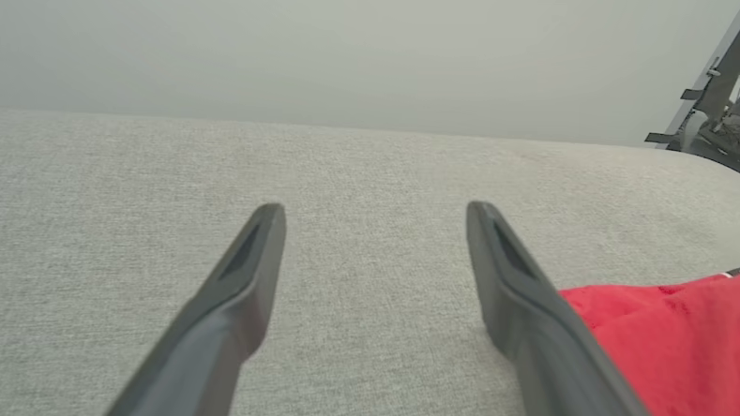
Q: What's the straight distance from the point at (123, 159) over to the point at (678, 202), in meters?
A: Straight line: 0.503m.
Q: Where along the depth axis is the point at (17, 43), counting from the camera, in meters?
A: I'd say 0.528m.
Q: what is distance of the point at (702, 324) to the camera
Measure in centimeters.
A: I'd estimate 24.3cm.
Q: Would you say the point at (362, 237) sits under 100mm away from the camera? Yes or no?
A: No
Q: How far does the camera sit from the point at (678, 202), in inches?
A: 18.1in or so.
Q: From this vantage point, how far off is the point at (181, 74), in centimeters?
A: Roughly 59.8cm.
